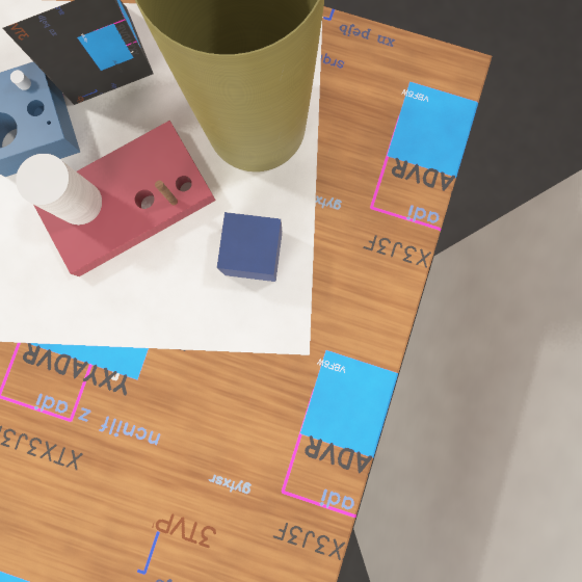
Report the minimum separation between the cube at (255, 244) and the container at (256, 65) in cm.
5.4 centimetres

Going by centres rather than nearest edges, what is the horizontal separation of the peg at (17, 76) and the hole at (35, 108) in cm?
2.7 centimetres

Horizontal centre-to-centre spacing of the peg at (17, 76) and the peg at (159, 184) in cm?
17.9 centimetres

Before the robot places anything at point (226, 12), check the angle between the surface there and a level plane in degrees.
88 deg

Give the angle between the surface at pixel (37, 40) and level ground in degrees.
90 deg

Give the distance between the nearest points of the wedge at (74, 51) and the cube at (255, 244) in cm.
17.8 centimetres

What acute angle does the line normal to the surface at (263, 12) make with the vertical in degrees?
88 deg

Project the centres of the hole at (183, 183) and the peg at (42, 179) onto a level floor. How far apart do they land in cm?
10.0 centimetres

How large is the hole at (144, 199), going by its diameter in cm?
1.9 centimetres

